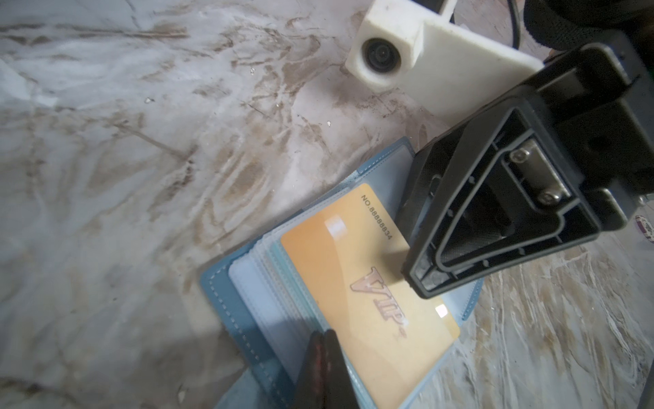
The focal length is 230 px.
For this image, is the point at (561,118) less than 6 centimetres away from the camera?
no
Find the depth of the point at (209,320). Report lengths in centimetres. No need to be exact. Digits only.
9
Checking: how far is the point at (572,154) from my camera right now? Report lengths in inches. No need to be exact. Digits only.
4
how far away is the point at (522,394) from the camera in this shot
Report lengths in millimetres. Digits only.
142
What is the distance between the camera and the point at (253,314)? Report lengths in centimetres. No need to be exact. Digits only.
9
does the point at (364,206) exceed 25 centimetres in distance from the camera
no
